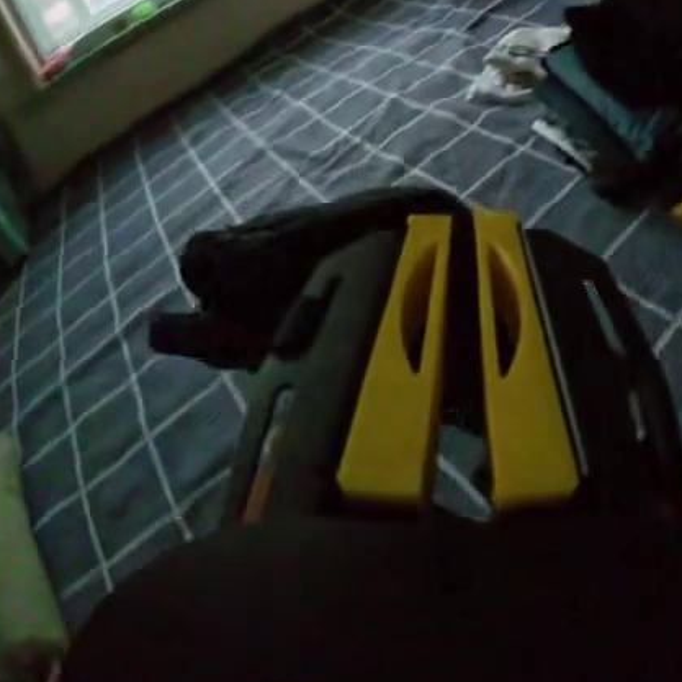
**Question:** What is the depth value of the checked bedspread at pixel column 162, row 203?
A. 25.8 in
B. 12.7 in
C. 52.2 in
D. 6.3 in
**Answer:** C

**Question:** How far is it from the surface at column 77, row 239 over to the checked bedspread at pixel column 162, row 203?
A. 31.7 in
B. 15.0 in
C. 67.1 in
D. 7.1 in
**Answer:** B

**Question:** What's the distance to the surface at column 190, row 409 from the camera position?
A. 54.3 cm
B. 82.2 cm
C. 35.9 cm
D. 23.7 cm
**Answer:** B

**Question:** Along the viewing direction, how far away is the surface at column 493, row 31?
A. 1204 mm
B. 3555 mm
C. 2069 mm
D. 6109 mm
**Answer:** A

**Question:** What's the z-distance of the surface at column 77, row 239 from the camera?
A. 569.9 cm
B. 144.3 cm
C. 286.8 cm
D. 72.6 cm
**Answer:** B

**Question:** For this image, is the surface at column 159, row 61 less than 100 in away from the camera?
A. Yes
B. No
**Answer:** A

